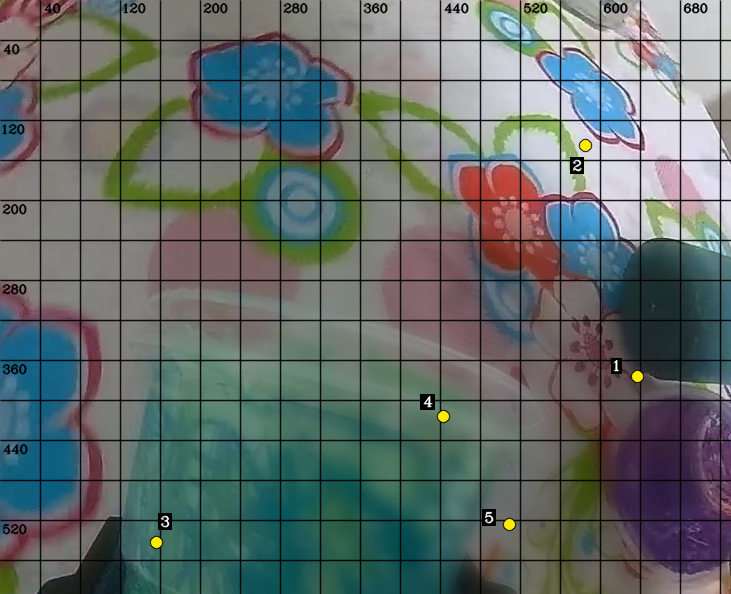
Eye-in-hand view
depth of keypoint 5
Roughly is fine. 185mm.
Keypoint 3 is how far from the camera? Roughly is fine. 70mm.
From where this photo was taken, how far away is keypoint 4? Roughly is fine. 74mm.
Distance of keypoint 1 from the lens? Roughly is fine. 236mm.
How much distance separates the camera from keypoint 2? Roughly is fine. 294mm.
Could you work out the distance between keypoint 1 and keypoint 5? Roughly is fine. 104mm.
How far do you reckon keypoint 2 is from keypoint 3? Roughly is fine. 305mm.
